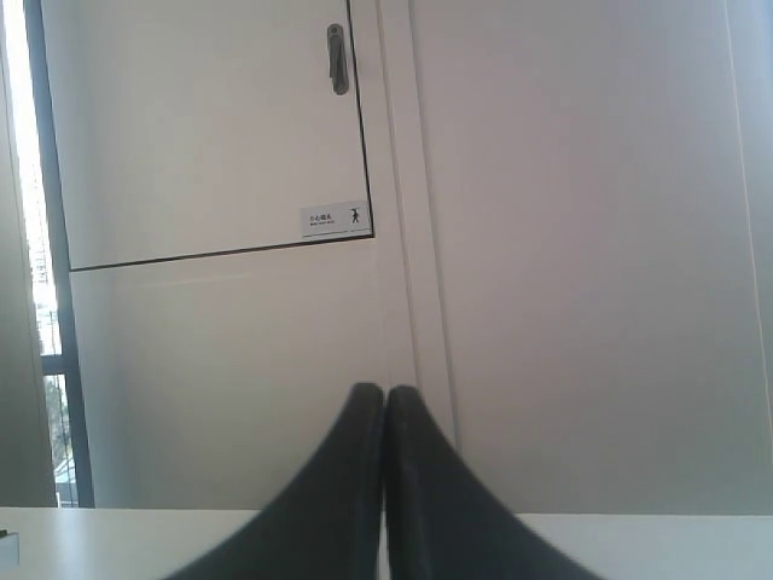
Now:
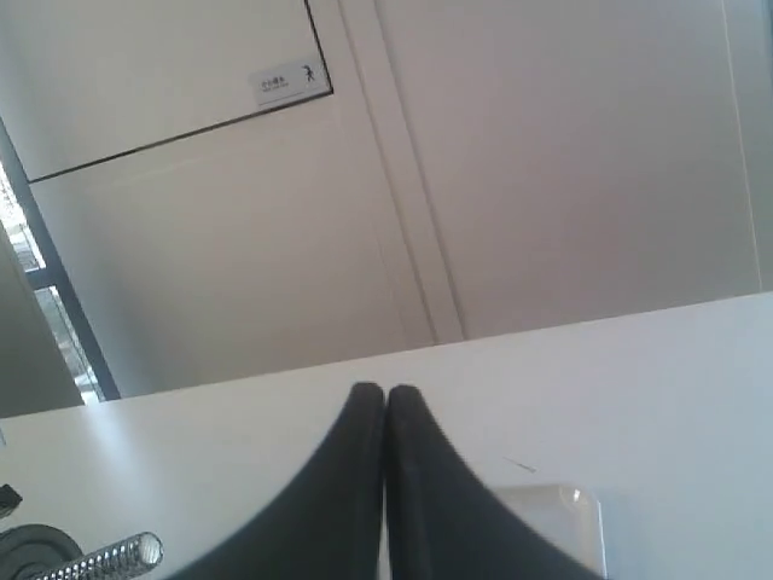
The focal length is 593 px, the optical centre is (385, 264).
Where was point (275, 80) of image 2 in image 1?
[323, 216]
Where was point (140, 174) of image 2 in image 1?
[177, 280]
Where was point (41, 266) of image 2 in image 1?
[57, 352]
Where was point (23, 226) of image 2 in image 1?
[52, 311]
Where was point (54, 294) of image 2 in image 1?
[61, 382]
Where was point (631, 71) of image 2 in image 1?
[657, 264]
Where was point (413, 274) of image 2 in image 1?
hidden
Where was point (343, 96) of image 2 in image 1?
[382, 241]
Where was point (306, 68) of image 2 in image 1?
[353, 210]
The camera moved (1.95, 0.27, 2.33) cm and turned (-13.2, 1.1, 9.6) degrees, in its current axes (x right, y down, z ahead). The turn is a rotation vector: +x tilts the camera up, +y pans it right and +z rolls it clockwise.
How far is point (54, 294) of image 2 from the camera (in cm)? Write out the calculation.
Match in image 1: (61, 382)
Lens distortion: small
Corrected for the turn = (61, 382) rotated by (13.2, -1.1, -9.6) degrees = (68, 297)
Shift in x = 68 - 54 = 14 px
Pixels from centre = 68 - 385 = -317 px
Depth = (focal length · move right - pixels from centre · move ahead) / shift = (593 · 1.95 - (-317) · 2.33) / 14 = (1156.35 - (-738.61)) / 14 = 1894.96 / 14 = 135.4 cm
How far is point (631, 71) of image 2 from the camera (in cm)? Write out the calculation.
Match in image 1: (657, 264)
Lens distortion: small
Corrected for the turn = (657, 264) rotated by (13.2, -1.1, -9.6) degrees = (637, 80)
Shift in y = 80 - 71 = 9 px, too small to triangulate
Estimated depth ≈ 90.0 cm
